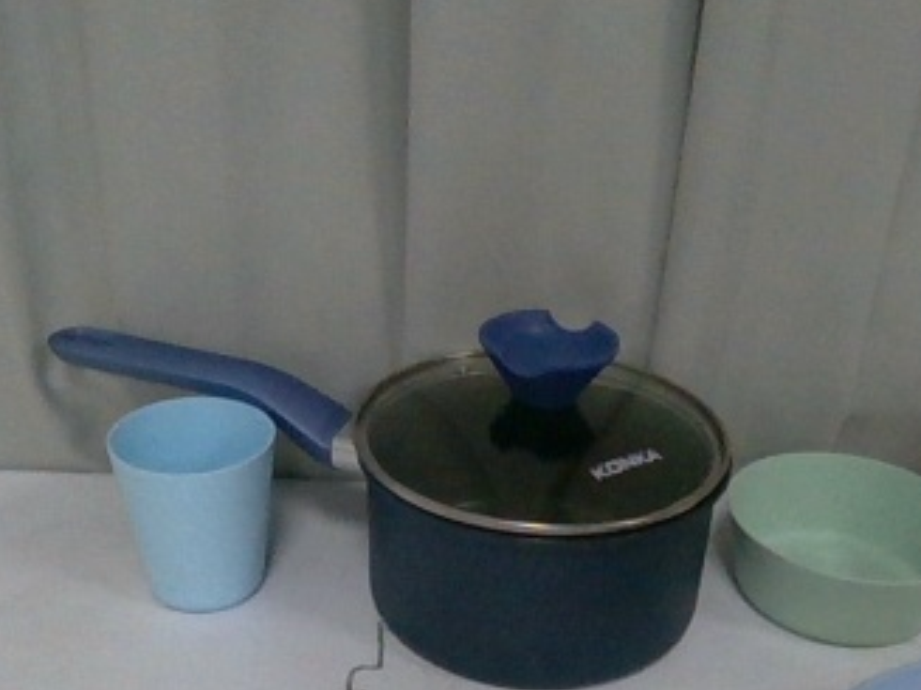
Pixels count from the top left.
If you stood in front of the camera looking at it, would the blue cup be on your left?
no
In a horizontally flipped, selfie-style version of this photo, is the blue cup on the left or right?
right
